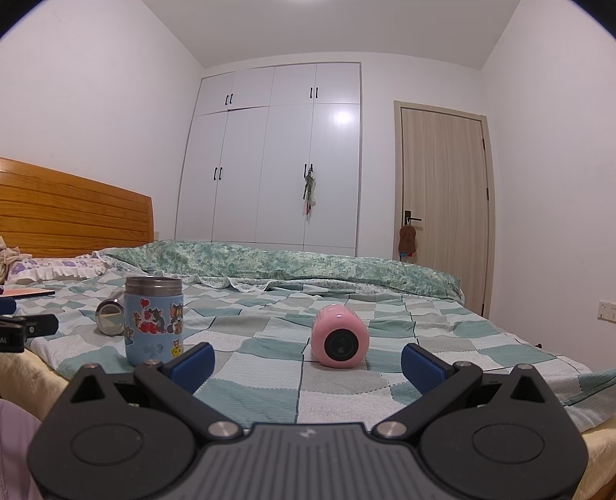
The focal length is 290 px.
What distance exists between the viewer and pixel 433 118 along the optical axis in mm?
2142

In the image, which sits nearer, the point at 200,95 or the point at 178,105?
the point at 178,105

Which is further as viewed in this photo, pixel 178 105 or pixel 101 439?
pixel 178 105

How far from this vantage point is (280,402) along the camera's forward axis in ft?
0.851

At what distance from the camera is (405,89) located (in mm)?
2164

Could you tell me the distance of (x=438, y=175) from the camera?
2.173 m

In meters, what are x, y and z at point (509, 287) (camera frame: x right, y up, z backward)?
(1.571, -0.083, -1.881)

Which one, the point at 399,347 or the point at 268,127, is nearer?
the point at 399,347

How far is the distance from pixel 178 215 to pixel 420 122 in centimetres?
244.9

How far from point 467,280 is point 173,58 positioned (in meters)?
3.423

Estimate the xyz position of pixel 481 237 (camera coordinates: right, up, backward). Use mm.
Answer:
(1468, 341, -2144)

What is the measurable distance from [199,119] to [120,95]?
1.081 m

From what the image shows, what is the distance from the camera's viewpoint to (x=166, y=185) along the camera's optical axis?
2327mm

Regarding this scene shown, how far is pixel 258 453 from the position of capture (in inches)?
1.88

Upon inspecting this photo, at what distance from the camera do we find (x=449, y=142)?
2.135 meters

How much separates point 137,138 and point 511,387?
2567 millimetres

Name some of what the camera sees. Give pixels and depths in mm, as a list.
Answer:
- pink cup (340,335): 376 mm

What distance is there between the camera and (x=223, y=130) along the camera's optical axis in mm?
2453
